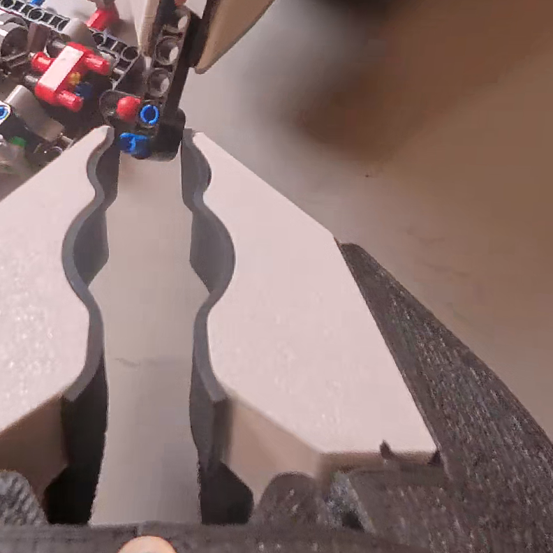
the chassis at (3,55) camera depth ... 16.7 centimetres
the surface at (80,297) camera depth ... 9.0 centimetres
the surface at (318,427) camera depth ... 7.3 centimetres
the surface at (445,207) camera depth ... 18.8 centimetres
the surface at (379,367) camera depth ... 8.2 centimetres
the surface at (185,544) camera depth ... 5.6 centimetres
